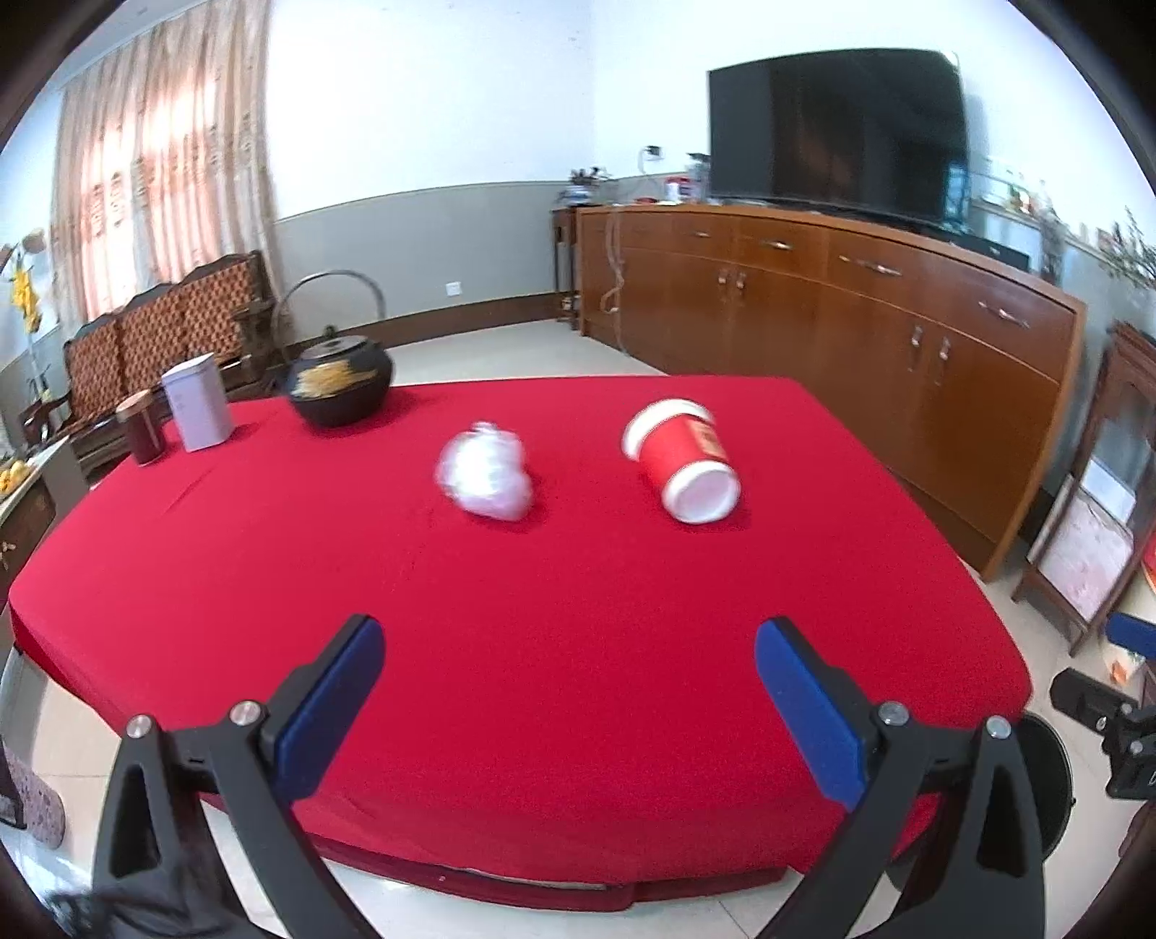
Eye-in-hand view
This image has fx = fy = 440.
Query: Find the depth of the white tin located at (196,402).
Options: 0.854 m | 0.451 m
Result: 0.451 m
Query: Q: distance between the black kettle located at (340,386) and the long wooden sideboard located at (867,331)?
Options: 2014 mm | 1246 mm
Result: 1246 mm
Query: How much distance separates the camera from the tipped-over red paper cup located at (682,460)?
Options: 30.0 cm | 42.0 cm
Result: 30.0 cm
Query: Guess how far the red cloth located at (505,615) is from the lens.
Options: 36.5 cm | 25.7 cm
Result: 25.7 cm
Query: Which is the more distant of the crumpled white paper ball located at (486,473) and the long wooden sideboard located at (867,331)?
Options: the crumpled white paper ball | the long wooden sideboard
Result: the long wooden sideboard
